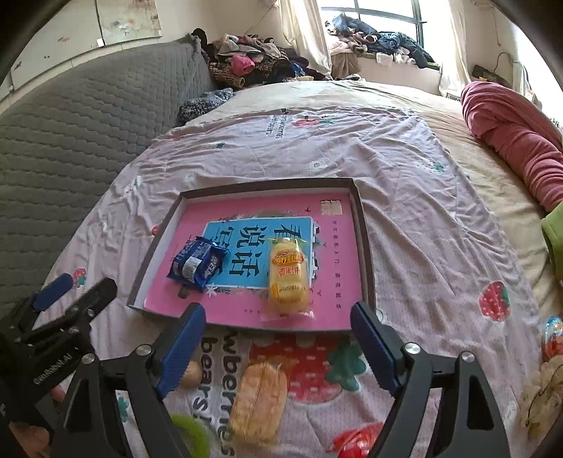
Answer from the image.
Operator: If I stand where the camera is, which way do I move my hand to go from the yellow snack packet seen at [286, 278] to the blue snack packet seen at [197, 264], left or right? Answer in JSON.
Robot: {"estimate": "left"}
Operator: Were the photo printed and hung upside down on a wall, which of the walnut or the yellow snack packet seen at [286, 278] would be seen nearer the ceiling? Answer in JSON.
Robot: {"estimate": "the walnut"}
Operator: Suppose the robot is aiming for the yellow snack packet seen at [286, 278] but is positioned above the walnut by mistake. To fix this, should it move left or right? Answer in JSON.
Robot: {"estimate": "right"}
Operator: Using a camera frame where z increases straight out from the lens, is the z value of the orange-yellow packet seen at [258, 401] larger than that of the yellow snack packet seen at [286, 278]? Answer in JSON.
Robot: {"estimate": "no"}
